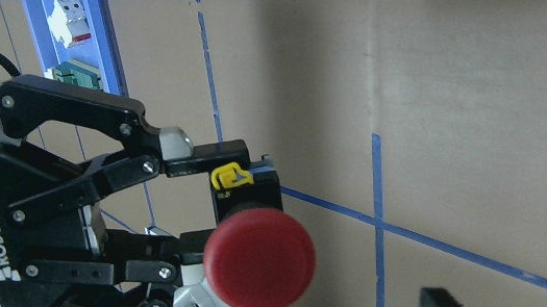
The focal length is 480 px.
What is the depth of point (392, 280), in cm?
51.8
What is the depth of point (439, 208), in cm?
44.4
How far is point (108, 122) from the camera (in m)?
0.21
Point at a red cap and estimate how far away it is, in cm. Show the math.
Pixel: (259, 252)
Edges: (203, 260), (315, 260)
Size in the image = 315 - 203 = 112 px
Physical size: about 3.9 cm
Depth = focal length * physical size / size in the image = 480 * 3.9 / 112 = 16.7 cm
